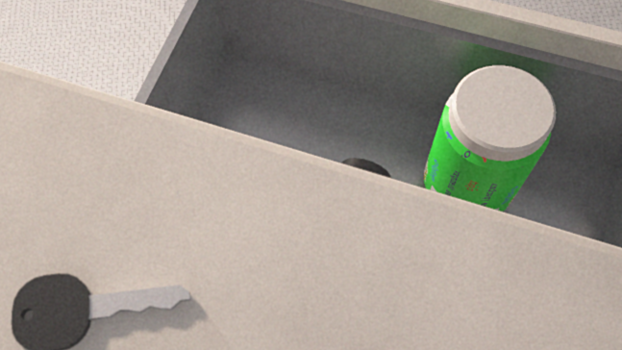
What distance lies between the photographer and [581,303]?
8.46 inches

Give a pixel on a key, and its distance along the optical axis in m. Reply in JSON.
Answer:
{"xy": [76, 310], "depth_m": 0.210}

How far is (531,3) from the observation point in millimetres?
1986

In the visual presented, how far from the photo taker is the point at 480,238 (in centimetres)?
22.4

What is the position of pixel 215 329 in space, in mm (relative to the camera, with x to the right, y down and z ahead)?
(-30, 48, 211)

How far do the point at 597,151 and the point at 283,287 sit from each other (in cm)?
38.5

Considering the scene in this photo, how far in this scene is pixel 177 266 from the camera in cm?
22.0

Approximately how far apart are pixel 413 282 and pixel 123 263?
94mm

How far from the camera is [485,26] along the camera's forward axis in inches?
18.22

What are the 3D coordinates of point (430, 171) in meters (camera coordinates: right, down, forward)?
(0.085, -0.002, 0.495)

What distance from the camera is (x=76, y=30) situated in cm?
195.9

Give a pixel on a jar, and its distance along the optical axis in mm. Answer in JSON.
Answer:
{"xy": [490, 137], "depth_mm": 419}

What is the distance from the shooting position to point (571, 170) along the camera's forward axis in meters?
0.529

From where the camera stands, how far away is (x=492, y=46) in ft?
1.533
